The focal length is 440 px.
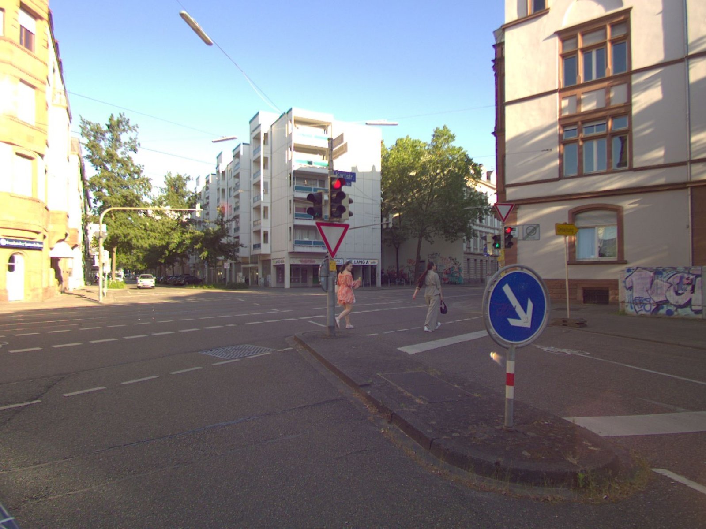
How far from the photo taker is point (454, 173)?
56.1 m

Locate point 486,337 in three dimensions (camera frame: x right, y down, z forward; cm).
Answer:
(305, 164, 1040)

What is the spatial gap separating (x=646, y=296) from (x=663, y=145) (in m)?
7.28

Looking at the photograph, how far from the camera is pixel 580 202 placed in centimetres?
2056

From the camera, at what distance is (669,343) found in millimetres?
10533

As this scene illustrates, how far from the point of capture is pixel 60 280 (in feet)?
102

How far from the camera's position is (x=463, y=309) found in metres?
19.6

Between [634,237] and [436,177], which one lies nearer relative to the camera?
[634,237]

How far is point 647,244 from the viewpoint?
19121 millimetres

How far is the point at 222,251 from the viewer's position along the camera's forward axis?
5126cm

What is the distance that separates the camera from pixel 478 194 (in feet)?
196

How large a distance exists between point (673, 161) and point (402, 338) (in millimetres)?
15670

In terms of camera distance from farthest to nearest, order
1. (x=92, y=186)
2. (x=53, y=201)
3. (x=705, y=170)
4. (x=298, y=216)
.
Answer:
(x=92, y=186)
(x=298, y=216)
(x=53, y=201)
(x=705, y=170)

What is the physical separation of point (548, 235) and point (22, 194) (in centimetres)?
2552

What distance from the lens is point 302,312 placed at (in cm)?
1601

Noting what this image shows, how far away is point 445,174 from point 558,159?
3881cm

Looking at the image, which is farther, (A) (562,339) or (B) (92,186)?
(B) (92,186)

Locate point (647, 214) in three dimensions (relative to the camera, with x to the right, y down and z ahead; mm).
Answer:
(12052, -1989, 19101)

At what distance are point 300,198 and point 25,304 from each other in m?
28.7

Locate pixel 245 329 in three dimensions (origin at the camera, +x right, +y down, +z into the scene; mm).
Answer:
(-2647, 1565, 10631)

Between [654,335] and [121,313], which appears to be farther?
[121,313]

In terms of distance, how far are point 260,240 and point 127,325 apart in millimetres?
37809

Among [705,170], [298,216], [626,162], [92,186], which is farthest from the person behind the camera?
[92,186]
